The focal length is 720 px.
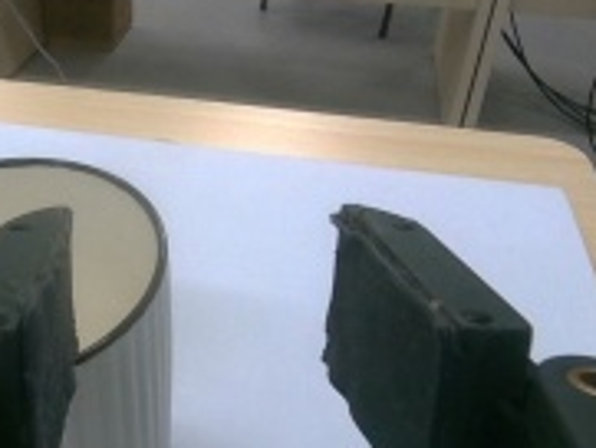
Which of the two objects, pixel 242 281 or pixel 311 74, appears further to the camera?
pixel 311 74

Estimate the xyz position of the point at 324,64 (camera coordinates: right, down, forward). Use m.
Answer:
(0.067, -0.462, 2.128)

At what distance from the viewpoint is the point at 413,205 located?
37.4 centimetres

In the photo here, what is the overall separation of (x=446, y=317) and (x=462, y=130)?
1.388ft

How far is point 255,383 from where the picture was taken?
0.882 ft

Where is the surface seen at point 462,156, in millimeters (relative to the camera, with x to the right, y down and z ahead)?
(95, -41, 458)

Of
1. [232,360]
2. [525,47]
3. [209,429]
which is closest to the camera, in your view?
[209,429]

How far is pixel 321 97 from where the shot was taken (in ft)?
6.427

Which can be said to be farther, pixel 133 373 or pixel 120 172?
pixel 120 172

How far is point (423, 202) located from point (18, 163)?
0.227 meters

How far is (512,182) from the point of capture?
398 mm

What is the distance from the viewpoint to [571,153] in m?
0.473

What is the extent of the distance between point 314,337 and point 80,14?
1.965 metres

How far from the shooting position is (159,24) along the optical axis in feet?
7.445

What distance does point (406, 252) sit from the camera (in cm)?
9.0

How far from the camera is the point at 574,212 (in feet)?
1.377

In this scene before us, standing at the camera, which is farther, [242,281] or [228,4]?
[228,4]

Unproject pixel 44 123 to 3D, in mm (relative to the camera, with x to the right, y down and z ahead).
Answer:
(-164, -66, 445)

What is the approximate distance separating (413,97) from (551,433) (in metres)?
1.980

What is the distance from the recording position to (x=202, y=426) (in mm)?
251

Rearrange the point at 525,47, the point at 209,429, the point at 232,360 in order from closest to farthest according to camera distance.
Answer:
the point at 209,429 → the point at 232,360 → the point at 525,47

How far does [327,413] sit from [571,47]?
2.259 meters

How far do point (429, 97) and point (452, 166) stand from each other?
1.605 metres
